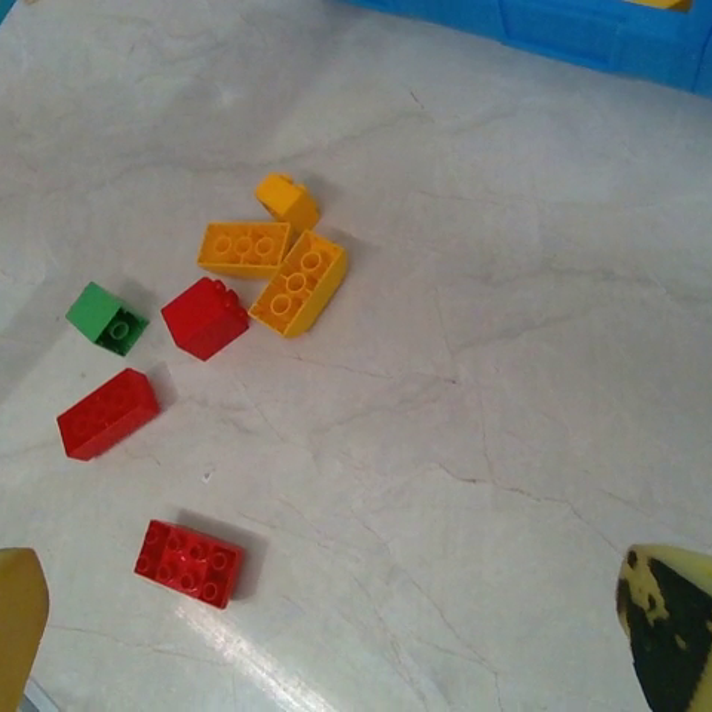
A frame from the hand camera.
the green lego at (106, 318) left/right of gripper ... left
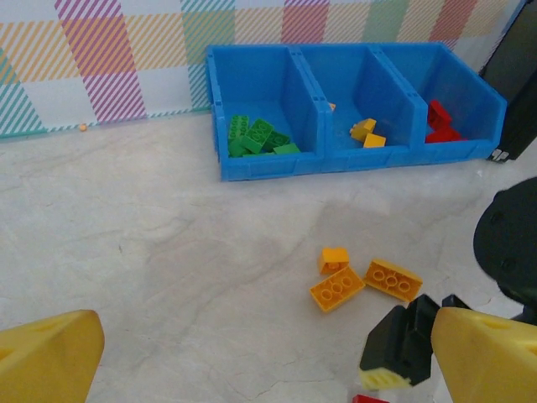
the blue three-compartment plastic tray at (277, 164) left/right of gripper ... right
